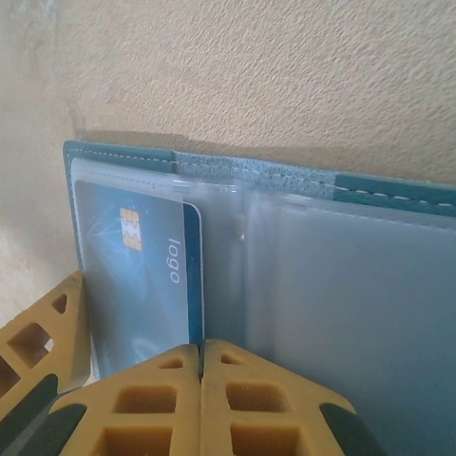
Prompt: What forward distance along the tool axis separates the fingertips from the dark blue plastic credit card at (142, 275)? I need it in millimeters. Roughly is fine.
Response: 21 millimetres.

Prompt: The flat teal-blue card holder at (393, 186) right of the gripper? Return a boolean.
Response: True

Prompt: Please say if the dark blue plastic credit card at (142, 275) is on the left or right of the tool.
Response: That's left.

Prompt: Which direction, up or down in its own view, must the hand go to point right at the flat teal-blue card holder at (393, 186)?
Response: Should be up.

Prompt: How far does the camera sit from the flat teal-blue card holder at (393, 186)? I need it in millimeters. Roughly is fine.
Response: 63 millimetres from the camera.

